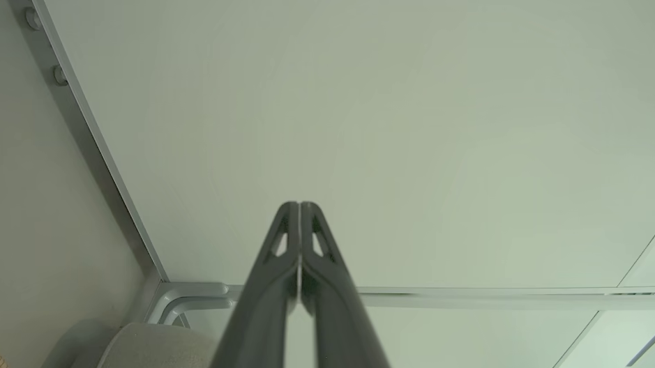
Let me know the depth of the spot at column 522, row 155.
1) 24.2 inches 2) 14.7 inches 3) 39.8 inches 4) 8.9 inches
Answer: 1
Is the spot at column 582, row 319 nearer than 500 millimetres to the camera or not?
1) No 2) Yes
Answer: 1
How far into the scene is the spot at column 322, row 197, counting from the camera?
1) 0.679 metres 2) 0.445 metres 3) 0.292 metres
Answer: 1
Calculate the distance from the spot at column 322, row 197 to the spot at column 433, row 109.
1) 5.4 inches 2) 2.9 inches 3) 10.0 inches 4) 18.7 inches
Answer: 3
